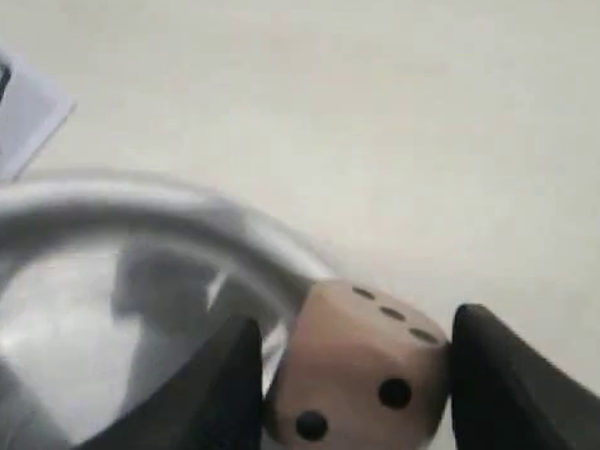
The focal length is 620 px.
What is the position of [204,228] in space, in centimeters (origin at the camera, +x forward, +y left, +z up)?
(16.9, 2.6, -0.1)

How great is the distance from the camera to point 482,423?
3.75 inches

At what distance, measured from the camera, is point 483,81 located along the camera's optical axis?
228mm

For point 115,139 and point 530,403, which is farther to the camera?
point 115,139

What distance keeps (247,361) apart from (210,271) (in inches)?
3.85

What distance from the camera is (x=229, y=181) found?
211mm

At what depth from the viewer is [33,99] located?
20.1 centimetres

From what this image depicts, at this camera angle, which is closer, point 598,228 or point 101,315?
point 101,315

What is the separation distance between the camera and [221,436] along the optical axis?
87 millimetres

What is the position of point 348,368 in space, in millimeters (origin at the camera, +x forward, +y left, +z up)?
(107, -8, -24)

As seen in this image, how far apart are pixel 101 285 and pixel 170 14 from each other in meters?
0.09

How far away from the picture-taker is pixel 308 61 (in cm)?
21.6

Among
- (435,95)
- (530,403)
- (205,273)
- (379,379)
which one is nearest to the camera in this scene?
(530,403)

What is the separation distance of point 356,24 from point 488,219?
8.5 centimetres

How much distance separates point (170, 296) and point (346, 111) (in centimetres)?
8.6

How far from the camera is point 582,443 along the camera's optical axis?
6.9 cm

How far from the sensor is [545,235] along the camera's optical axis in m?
0.23

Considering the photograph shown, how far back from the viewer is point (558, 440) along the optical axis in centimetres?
6.9

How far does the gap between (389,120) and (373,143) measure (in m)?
0.01

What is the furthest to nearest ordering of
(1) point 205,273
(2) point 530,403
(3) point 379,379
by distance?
(1) point 205,273 > (3) point 379,379 > (2) point 530,403

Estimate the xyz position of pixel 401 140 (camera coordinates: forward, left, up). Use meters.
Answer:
(0.222, -0.036, 0.030)

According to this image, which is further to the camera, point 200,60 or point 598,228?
point 598,228

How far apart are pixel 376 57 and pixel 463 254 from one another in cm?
7.7
